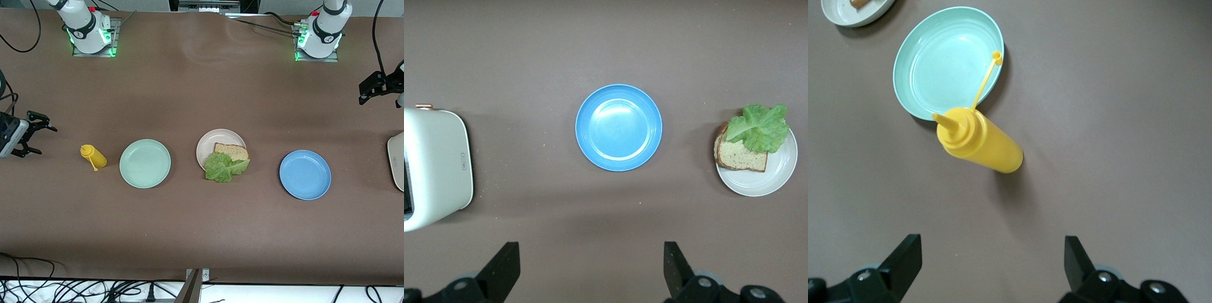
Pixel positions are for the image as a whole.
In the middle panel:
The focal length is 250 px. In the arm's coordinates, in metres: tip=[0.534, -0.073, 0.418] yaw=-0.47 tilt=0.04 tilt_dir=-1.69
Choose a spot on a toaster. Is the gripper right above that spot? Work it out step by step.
Toaster: pixel (432, 165)
Going straight down, the gripper lands at: (601, 159)
Gap right in the picture ≈ -0.304 m
Gap up in the picture ≈ 0.015 m (as if seen from straight overhead; perspective puts the point's pixel below the landing spot)
Picture right, in the arm's axes = (cos(yaw), sin(yaw)) = (cos(-0.47), sin(-0.47)) = (0.892, -0.453)
Picture up, in the arm's axes = (-sin(yaw), cos(yaw)) = (0.453, 0.892)
Move = gap right * picture right + gap up * picture up = -0.304 * (0.892, -0.453) + 0.015 * (0.453, 0.892) = (-0.264, 0.151) m
New position = tip + move = (0.534, -0.073) + (-0.264, 0.151) = (0.270, 0.078) m
Length of the move = sqrt((-0.264)^2 + 0.151^2) = 0.304 m
Lined up (within 0.02 m)? 0.304 >= 0.02, so no
